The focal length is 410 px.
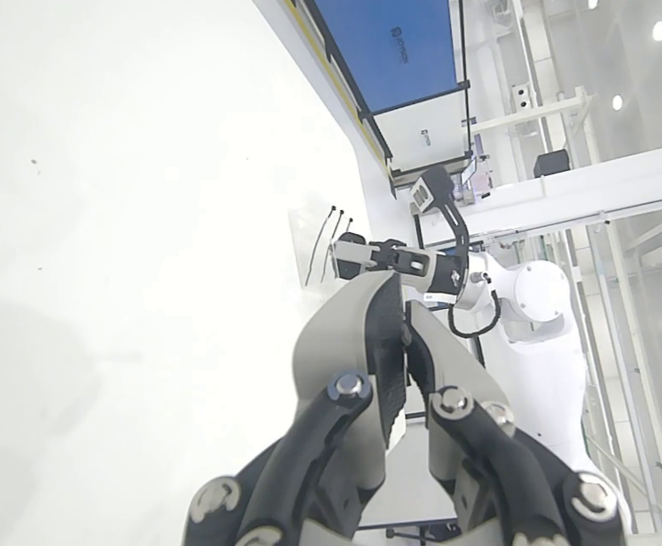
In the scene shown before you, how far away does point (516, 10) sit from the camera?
455.2 cm

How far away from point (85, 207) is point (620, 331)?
18.098 feet

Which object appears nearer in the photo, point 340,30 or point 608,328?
point 340,30

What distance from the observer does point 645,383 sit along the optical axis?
151.39 inches

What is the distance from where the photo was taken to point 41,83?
0.213 metres

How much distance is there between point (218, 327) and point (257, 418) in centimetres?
7.9

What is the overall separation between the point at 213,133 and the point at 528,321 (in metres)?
0.365

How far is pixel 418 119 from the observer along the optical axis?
3.310 m

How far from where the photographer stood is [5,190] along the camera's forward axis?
0.614 ft

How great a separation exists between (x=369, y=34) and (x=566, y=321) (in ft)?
8.200

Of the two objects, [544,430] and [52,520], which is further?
[544,430]

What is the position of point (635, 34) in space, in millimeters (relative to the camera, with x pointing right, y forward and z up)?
(2964, 3411, 2366)

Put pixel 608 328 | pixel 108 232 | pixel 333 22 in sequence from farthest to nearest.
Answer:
1. pixel 608 328
2. pixel 333 22
3. pixel 108 232

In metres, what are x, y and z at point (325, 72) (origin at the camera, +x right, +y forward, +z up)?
(-0.019, 2.491, 1.231)

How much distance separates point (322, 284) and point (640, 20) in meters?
4.746

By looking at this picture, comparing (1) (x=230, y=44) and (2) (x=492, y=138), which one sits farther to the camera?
(2) (x=492, y=138)

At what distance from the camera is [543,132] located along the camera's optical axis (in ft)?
15.416

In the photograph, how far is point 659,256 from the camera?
3.581 meters

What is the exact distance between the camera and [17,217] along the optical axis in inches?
7.43

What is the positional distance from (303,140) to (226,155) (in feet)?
0.663

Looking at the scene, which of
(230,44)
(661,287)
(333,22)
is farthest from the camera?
(661,287)

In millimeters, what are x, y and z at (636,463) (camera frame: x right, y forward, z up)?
(3861, 4111, -2427)

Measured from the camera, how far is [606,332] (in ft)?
14.781
